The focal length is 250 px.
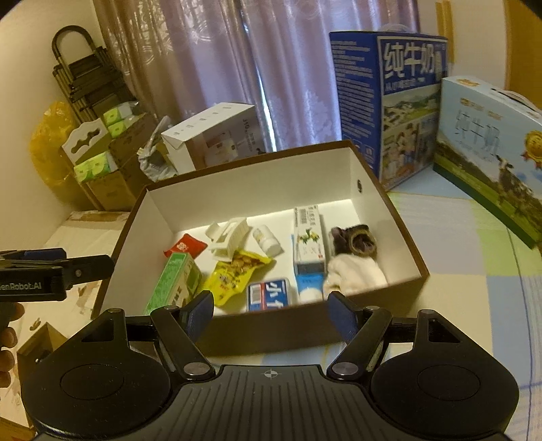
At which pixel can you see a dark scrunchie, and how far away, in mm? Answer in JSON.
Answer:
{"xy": [358, 239], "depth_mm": 319}

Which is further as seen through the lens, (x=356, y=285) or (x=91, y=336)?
(x=356, y=285)

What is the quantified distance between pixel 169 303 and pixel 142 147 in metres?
1.040

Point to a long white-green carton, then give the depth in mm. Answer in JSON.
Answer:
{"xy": [308, 237], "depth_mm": 340}

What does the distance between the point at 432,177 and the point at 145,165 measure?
1.051 m

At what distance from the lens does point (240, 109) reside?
499mm

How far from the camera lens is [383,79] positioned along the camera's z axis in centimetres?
27.2

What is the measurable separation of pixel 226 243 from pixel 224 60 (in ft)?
4.204

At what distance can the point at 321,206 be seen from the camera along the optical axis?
430mm

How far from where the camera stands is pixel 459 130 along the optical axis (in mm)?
330

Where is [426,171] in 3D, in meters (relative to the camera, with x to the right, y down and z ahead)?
(0.323, -0.130, 0.444)

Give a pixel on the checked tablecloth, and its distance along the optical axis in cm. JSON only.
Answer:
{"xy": [457, 244], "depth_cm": 31.7}

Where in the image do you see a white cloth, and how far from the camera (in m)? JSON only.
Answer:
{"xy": [356, 275], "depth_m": 0.273}

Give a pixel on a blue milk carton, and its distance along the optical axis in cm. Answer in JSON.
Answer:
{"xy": [389, 101], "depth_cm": 30.0}

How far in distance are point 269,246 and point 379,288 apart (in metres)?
0.203

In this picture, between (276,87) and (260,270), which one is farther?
(276,87)

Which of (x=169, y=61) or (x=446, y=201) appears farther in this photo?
(x=169, y=61)

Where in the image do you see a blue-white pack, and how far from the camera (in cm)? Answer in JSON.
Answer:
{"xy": [269, 295], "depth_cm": 29.9}

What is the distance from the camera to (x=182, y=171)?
1.791 ft

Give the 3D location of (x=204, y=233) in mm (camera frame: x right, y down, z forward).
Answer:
(-121, -2, 445)

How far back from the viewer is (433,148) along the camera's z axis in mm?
424

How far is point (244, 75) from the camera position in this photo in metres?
1.183

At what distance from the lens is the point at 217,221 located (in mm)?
448
